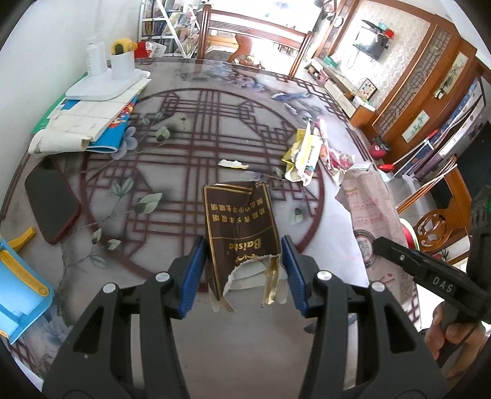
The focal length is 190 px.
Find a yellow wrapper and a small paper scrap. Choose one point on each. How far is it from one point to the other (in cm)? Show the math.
Yellow wrapper: pixel (302, 153), depth ≈ 30.7 cm
Small paper scrap: pixel (233, 163), depth ≈ 29.7 cm
Offset in the image plane ≈ 11.8 cm
Depth offset = 30.7 − 29.7 = 1.0 cm
Total distance = √(offset in the image plane² + depth offset²) = √(11.8² + 1.0²) = 11.8 cm
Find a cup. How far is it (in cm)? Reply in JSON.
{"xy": [122, 65], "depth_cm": 28.2}
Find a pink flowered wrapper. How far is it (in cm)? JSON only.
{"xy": [336, 156], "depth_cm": 33.7}
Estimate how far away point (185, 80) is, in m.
0.416
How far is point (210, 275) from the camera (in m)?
0.108
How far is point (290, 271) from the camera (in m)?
0.093
